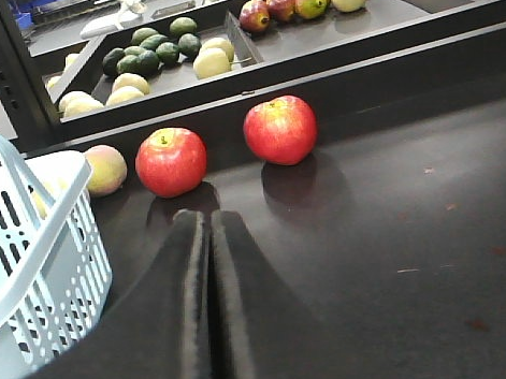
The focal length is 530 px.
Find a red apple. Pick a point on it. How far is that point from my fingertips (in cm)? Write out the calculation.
Where the fingertips would meet: at (205, 252), depth ~ 12.0 cm
Red apple: at (171, 156), depth ~ 69.4 cm
Forward = object depth - fingertip depth = 69.4 - 12.0 = 57.4 cm
Right of the fingertips ~ -4.4 cm
Down from the fingertips ~ 1.7 cm
Straight-line distance = sqrt(forward**2 + right**2 + down**2) = sqrt(57.4**2 + (-4.4)**2 + 1.7**2) = 57.6 cm
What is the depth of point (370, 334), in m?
0.429
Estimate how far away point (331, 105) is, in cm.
80.4
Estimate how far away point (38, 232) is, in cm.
42.6
